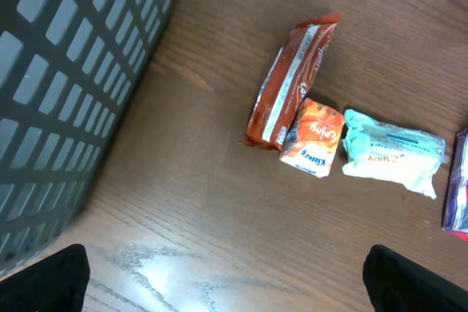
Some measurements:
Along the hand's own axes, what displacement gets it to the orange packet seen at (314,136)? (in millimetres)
95mm right, 39mm down and 215mm forward

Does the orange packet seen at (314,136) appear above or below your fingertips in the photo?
Above

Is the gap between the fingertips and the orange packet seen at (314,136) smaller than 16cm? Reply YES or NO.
NO

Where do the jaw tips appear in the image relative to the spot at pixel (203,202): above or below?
Below

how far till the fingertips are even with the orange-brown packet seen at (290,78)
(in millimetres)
Around 249mm

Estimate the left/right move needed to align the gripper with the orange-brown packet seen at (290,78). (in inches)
2.8in right

